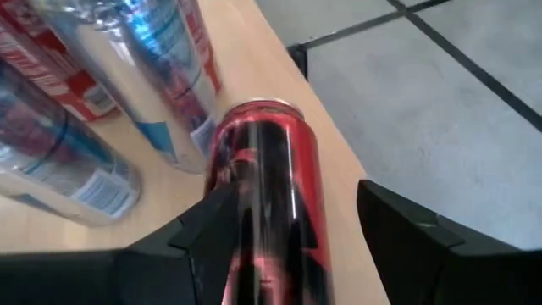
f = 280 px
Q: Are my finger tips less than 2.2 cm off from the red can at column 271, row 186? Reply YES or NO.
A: YES
